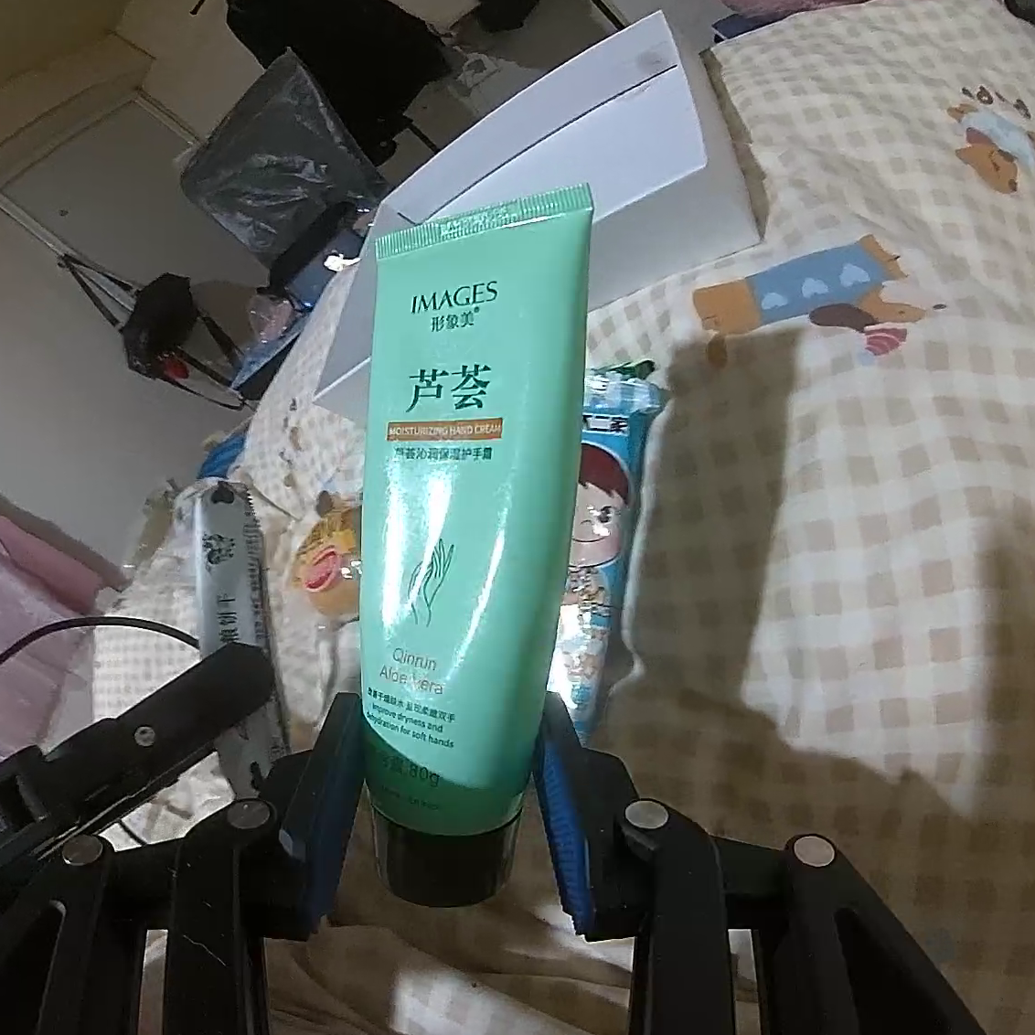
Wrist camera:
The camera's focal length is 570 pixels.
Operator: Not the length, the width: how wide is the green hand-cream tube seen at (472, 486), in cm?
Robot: 3.7cm
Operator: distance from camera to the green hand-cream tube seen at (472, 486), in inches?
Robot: 3.6in
